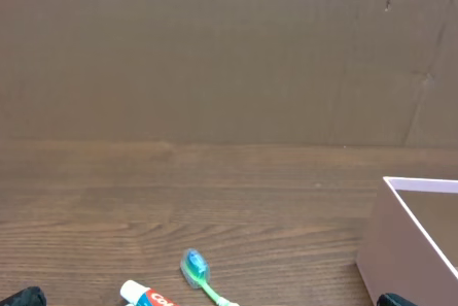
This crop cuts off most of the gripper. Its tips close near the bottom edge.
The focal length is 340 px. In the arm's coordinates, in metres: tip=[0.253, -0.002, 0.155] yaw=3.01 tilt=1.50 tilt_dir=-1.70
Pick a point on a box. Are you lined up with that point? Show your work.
Box: at (449, 226)
Spot straight below the gripper: below the picture
Error right in the picture ≈ 0.237 m
Error up in the picture ≈ 0.199 m
Picture right, in the arm's axes = (cos(yaw), sin(yaw)) = (cos(3.01), sin(3.01)) = (-0.991, 0.131)
Picture up, in the arm's axes = (-sin(yaw), cos(yaw)) = (-0.131, -0.991)
Move = error right · picture right + error up · picture up = 0.237 · (-0.991, 0.131) + 0.199 · (-0.131, -0.991) = (-0.261, -0.166) m
New position = tip + move = (0.253, -0.002) + (-0.261, -0.166) = (-0.008, -0.168) m
Length of the move = √((-0.261)² + (-0.166)²) = 0.309 m
Lined up (within 0.02 m)? 0.309 ≥ 0.02, so no
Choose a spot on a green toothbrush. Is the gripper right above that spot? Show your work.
Green toothbrush: at (195, 267)
Spot straight below the gripper: below the picture
Error right in the picture ≈ -0.011 m
Error up in the picture ≈ 0.173 m
Picture right, in the arm's axes = (cos(yaw), sin(yaw)) = (cos(3.01), sin(3.01)) = (-0.991, 0.131)
Picture up, in the arm's axes = (-sin(yaw), cos(yaw)) = (-0.131, -0.991)
Move = error right · picture right + error up · picture up = -0.011 · (-0.991, 0.131) + 0.173 · (-0.131, -0.991) = (-0.012, -0.173) m
New position = tip + move = (0.253, -0.002) + (-0.012, -0.173) = (0.241, -0.175) m
Length of the move = √((-0.012)² + (-0.173)²) = 0.173 m
Lined up (within 0.02 m)? 0.173 ≥ 0.02, so no
